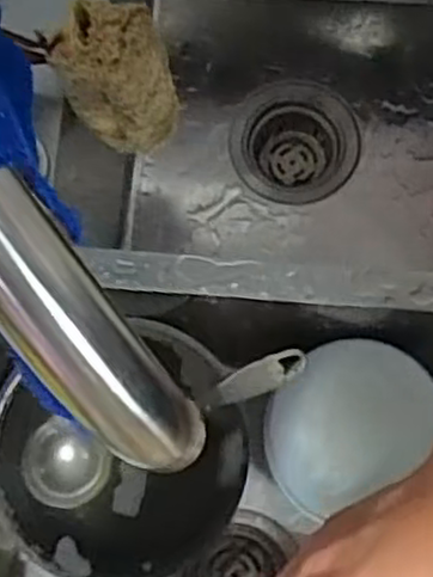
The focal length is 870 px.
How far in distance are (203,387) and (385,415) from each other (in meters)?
0.130

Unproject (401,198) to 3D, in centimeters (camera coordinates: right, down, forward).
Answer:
(15.4, -7.5, 71.7)

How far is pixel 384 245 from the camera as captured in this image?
71.4cm

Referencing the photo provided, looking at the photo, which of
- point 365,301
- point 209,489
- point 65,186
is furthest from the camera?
point 65,186

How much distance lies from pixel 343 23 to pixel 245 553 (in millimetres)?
458

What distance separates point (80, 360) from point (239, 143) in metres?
0.552

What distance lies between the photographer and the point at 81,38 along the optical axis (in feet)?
1.726

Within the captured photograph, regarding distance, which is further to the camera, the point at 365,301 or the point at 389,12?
the point at 389,12

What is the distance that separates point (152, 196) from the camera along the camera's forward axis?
2.332 feet

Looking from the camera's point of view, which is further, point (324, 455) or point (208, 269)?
point (324, 455)

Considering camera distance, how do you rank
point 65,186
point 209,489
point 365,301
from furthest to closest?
point 65,186, point 209,489, point 365,301

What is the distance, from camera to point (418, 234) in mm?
712

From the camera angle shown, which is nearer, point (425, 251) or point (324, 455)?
point (324, 455)

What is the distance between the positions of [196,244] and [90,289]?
19.97 inches

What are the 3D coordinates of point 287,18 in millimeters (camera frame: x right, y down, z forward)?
(62, -235, 748)

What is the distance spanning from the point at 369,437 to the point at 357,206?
0.669ft

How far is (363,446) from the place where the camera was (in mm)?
616

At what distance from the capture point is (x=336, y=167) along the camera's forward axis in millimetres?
731

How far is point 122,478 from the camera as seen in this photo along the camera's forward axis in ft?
1.922

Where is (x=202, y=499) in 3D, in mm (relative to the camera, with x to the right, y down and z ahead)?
(-9, 141, 585)

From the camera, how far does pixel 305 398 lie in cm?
61.0

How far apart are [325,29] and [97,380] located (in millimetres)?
623

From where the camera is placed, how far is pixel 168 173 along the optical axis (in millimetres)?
706
